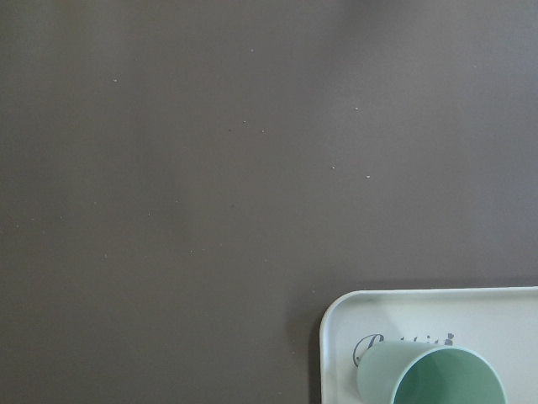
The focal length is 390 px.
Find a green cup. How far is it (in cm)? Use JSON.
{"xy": [400, 372], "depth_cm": 23.4}
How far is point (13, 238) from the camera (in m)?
0.289
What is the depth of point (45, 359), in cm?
27.9
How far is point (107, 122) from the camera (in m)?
0.312
